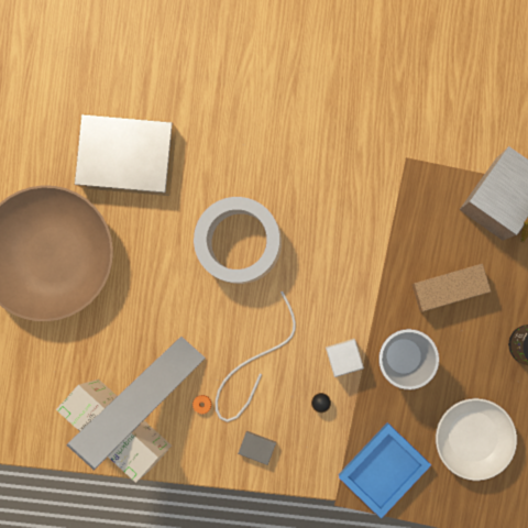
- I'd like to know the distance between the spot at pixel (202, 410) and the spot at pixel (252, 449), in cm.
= 8.0
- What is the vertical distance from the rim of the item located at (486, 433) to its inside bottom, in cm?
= 2.3
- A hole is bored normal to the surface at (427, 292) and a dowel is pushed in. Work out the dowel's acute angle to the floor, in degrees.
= 90
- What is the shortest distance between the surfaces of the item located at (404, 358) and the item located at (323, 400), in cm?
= 8.2
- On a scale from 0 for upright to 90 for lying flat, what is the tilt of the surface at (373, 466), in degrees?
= 90
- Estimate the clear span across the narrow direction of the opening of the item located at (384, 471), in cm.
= 5.8
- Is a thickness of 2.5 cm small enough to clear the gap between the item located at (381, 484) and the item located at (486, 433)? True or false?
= False.
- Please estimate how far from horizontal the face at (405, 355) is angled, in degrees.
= 0
